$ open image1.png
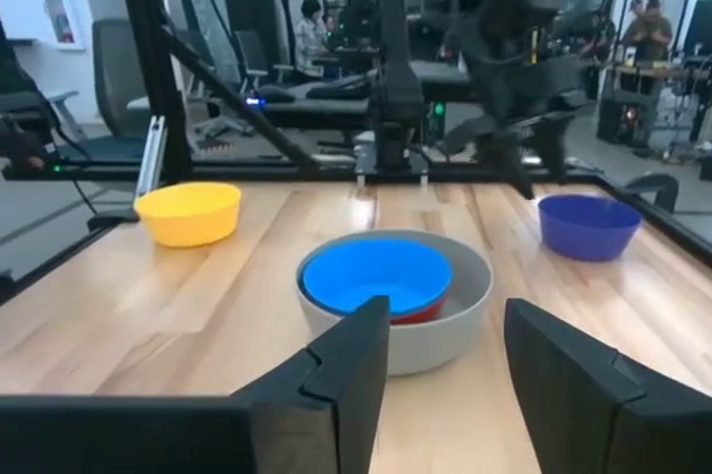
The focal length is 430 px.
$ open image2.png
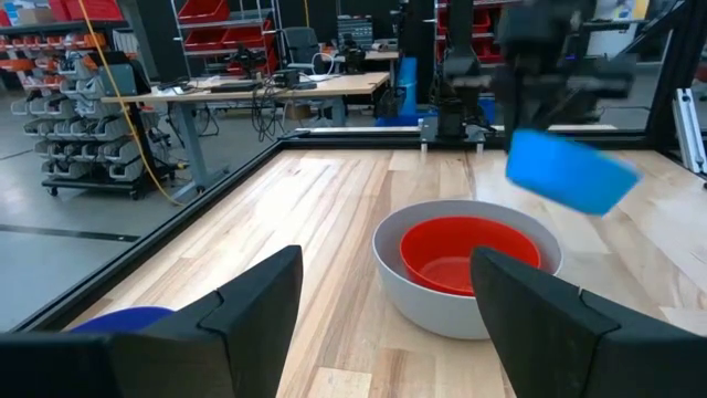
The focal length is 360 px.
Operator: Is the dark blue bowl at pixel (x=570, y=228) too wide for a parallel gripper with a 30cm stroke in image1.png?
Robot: no
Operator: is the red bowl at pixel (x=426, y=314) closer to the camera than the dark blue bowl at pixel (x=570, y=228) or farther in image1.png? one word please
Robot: closer
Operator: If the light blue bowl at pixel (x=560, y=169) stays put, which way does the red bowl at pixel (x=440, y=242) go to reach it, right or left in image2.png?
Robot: right
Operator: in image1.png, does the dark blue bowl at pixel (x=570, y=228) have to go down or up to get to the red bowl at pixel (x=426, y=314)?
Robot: down
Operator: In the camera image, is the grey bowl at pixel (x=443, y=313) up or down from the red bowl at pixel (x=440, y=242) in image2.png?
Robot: down
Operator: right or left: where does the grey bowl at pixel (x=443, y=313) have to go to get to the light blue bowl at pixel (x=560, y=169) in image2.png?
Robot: right
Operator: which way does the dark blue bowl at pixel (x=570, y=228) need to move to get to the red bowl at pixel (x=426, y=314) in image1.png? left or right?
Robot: left
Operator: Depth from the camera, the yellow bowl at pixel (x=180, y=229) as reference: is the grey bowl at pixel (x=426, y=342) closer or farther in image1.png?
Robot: closer
